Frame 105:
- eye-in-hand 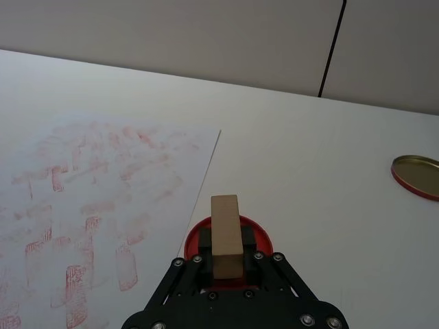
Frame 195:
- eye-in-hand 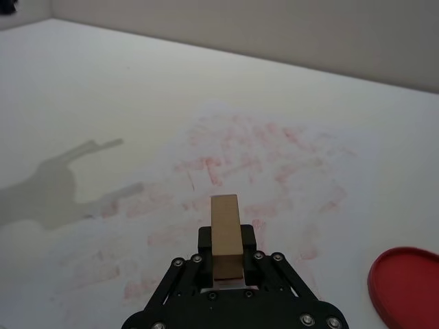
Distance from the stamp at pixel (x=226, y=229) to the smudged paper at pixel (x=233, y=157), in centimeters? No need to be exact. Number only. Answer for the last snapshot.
12

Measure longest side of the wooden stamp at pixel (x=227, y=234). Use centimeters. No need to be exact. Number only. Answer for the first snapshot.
5

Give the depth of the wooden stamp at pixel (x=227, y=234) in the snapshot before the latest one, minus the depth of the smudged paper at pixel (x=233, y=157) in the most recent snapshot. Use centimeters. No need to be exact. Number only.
-11

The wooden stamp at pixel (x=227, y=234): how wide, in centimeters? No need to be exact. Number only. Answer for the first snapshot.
2

